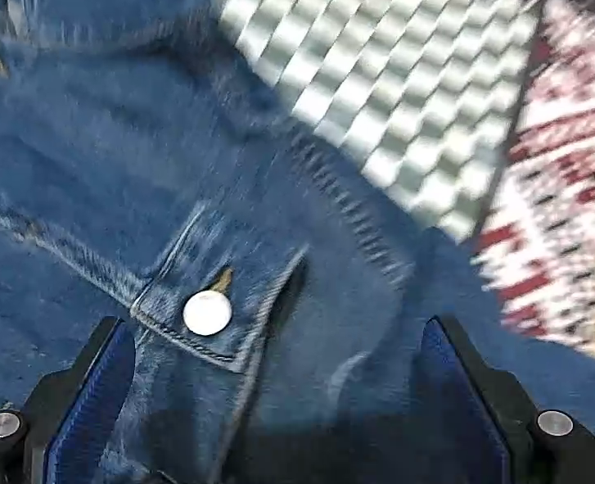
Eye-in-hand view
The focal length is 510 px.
Prompt: Along the viewing direction, how far away is point column 196, row 266 (centimetres)?
Response: approx. 18.8 cm

Prompt: Is point column 227, row 16 or is point column 101, row 423 the farther one from the camera?
Response: point column 227, row 16

Prompt: distance from point column 38, row 11 to point column 227, row 16 (centimetres)?
Response: approx. 10.5 cm

Prompt: Depth to point column 362, row 223, please. Report lengths in centimetres.
Response: approx. 21.8 cm

